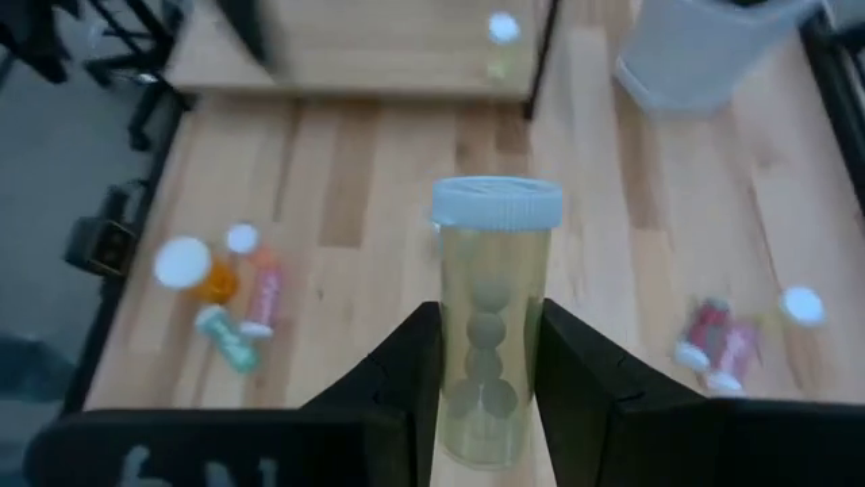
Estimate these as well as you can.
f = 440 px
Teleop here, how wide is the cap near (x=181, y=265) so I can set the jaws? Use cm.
roughly 4.9 centimetres
